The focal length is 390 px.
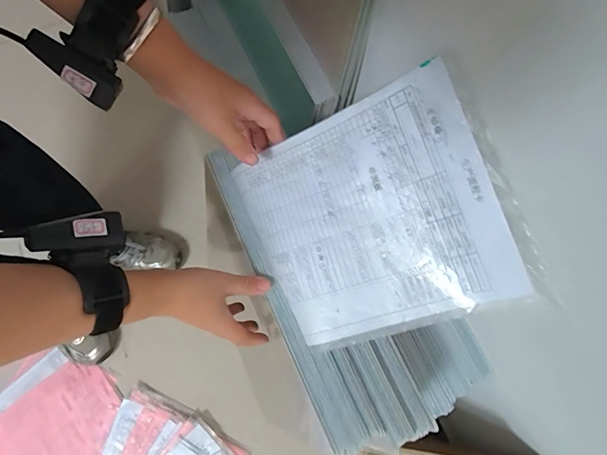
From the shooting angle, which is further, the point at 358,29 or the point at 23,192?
the point at 23,192

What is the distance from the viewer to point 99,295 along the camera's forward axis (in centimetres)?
28.8

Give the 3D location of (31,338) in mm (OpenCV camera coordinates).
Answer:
(-186, 76, 255)

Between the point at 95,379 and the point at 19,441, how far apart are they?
7.51 inches

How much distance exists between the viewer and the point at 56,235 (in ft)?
0.961

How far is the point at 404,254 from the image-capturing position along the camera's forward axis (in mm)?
372

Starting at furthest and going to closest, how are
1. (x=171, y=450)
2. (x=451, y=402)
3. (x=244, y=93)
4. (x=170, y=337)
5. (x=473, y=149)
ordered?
1. (x=170, y=337)
2. (x=171, y=450)
3. (x=451, y=402)
4. (x=244, y=93)
5. (x=473, y=149)

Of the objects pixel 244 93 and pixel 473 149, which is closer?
pixel 473 149

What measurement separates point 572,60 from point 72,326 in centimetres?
45.1

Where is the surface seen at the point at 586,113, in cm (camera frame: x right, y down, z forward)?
(25.6, -10.4, 36.2)

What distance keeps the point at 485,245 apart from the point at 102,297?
0.315 metres

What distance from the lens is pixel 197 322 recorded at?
0.373 meters

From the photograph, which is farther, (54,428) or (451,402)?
(54,428)

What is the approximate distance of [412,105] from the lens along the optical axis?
0.340 meters

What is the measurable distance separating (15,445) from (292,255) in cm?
83.1

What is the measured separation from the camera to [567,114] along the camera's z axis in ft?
1.248

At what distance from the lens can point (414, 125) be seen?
0.344 meters

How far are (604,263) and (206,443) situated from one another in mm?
749

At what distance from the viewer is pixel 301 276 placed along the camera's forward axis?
397mm

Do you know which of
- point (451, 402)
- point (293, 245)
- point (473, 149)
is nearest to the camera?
point (473, 149)

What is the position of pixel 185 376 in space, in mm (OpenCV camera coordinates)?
(-261, 328, 839)

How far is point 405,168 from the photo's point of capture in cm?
35.9

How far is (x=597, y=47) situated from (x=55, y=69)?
0.423 meters
